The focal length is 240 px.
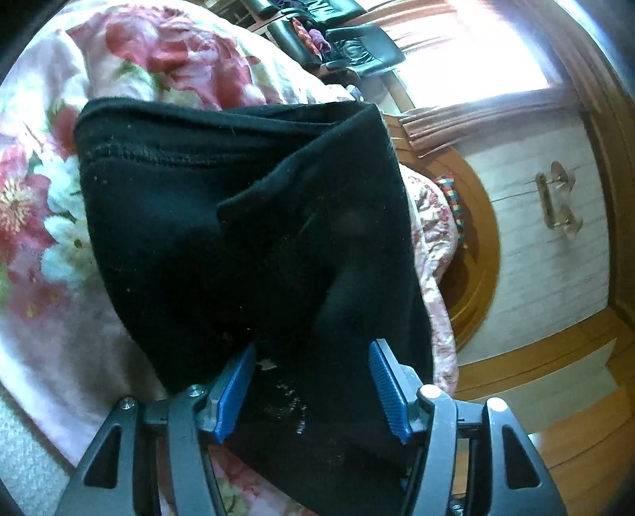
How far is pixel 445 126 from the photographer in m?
1.300

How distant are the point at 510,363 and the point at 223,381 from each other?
2678mm

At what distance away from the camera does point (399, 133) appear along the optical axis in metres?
1.509

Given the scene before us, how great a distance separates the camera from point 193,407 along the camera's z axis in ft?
0.205

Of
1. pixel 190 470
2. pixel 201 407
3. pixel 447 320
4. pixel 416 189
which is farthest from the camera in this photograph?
pixel 416 189

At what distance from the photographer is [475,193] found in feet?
4.831

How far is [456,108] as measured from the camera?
3.984ft

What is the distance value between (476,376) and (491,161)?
1.950 metres

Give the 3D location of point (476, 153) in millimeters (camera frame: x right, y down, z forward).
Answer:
(1264, -959, 1384)

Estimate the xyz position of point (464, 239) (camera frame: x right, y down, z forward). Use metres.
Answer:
(1.183, -0.299, 1.623)

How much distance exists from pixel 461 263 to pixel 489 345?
976 mm

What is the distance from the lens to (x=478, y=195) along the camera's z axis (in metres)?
1.470

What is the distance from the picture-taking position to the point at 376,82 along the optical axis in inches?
56.28

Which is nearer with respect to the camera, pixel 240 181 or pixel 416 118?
pixel 240 181

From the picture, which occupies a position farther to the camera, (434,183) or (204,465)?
(434,183)

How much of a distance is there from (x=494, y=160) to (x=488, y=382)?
194.2 cm

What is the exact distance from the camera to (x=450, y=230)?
136.5 centimetres

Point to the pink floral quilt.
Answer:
(36, 222)
